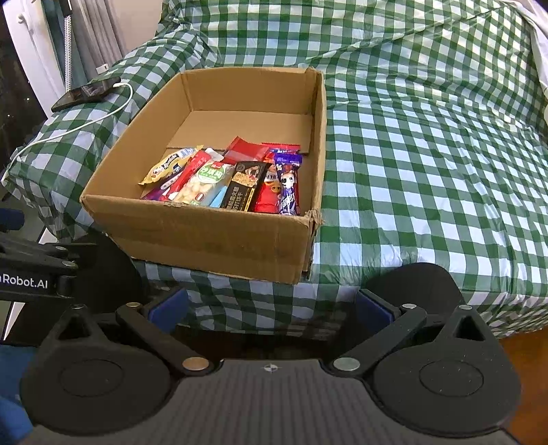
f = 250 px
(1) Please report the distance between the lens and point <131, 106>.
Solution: About 38.8 cm from the camera.
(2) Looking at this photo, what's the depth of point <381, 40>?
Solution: Looks like 49.8 cm.
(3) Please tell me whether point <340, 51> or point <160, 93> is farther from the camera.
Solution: Point <340, 51> sits farther back.
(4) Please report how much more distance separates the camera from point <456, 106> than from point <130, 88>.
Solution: Depth difference is 18.0 cm.
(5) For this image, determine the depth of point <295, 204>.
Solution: Point <295, 204> sits about 30.7 cm away.
